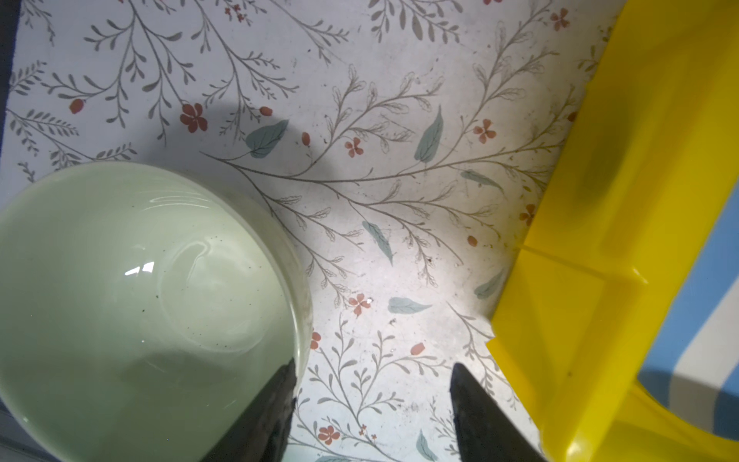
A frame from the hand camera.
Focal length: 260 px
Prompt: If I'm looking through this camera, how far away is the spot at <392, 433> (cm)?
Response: about 20.3 cm

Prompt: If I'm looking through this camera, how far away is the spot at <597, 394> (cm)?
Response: about 9.0 cm

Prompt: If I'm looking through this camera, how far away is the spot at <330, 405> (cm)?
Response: about 20.1 cm

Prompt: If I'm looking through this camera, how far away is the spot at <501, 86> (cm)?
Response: about 16.7 cm

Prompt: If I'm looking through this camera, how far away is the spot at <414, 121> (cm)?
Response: about 17.1 cm

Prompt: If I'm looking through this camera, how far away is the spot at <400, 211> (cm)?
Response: about 18.0 cm

